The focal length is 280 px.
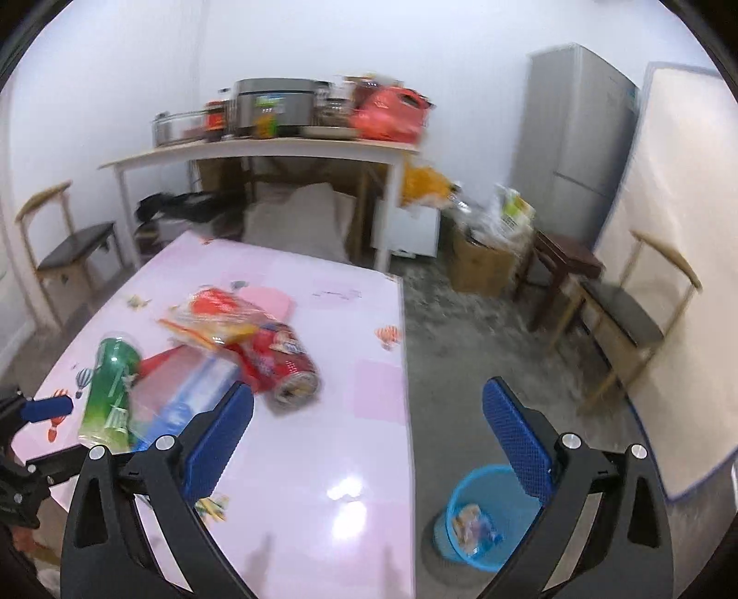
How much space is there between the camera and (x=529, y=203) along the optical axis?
5.073 feet

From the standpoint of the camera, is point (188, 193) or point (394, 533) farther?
point (188, 193)

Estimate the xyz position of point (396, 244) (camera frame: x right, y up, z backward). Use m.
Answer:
(0.182, 0.348, -1.633)

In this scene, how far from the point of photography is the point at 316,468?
26.3cm

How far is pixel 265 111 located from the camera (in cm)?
61.3

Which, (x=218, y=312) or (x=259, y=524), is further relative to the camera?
(x=218, y=312)

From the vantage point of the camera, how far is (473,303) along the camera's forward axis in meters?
1.42

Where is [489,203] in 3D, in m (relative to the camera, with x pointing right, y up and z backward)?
(0.958, 0.776, -1.949)

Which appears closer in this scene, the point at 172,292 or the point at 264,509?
the point at 264,509

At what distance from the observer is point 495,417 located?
0.307 ft

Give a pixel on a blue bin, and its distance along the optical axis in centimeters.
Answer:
[480, 521], 53.1 centimeters

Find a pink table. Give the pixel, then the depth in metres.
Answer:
(360,415), 0.328 metres

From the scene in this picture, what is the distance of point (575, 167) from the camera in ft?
3.80

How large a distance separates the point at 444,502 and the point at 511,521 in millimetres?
203

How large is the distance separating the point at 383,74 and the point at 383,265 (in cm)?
157.9

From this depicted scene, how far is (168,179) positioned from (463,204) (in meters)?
1.79

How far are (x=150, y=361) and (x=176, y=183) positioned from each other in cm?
145.9

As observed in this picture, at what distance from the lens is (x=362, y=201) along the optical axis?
1484mm

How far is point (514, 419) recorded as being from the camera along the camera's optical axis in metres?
0.08
